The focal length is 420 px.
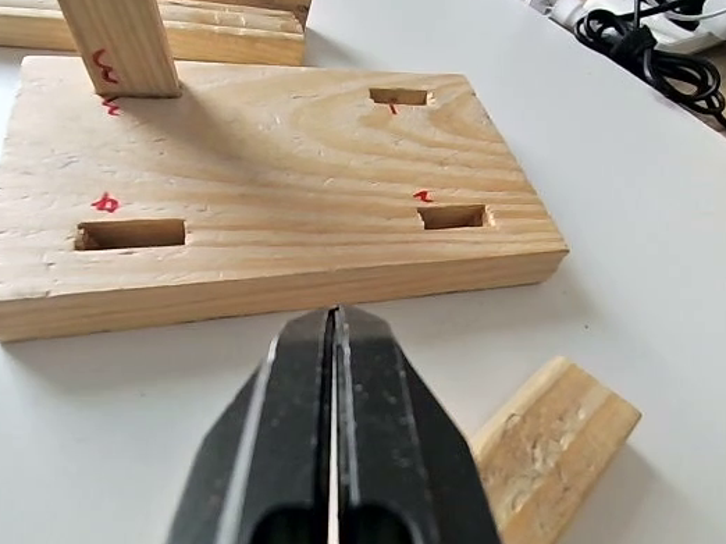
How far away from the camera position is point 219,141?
18.4 centimetres

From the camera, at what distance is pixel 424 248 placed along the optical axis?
0.591 feet

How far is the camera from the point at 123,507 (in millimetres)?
125

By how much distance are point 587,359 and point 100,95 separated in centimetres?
24.6

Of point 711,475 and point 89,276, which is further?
point 711,475

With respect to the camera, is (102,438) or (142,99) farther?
(142,99)

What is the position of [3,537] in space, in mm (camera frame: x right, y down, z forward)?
(-105, 78, 113)

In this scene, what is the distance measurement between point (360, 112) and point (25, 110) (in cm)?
14.8

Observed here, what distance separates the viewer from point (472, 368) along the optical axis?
0.181 m

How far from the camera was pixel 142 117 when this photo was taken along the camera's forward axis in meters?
0.180

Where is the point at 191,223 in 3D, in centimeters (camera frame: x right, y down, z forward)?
(-6.5, -1.8, 15.7)

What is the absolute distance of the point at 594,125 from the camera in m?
0.316

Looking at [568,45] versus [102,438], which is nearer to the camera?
[102,438]

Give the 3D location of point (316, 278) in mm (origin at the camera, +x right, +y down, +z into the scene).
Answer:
(-18, 3, 164)

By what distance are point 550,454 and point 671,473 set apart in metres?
0.067

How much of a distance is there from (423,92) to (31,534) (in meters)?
0.255

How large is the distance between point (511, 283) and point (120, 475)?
0.589 ft

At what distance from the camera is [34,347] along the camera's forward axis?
144mm

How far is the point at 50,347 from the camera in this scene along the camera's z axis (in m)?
0.145

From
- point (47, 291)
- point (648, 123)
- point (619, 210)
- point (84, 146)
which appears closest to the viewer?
point (47, 291)

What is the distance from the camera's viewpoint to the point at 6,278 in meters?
0.129

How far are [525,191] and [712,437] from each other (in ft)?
0.441

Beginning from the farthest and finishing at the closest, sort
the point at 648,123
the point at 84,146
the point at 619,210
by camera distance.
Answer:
the point at 648,123
the point at 619,210
the point at 84,146
